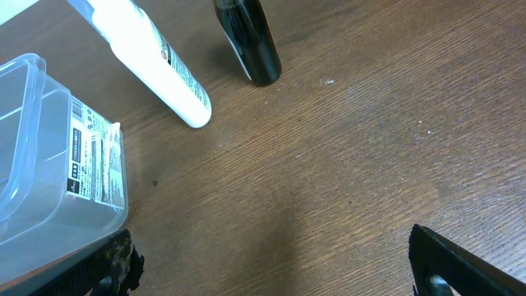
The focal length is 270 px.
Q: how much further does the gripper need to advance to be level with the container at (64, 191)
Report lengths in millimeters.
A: Approximately 73 mm.
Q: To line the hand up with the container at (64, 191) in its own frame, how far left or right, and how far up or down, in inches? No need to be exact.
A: Left by 5 in, down by 1 in.
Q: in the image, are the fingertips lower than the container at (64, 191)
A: Yes.
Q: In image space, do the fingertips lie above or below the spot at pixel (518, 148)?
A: Below.
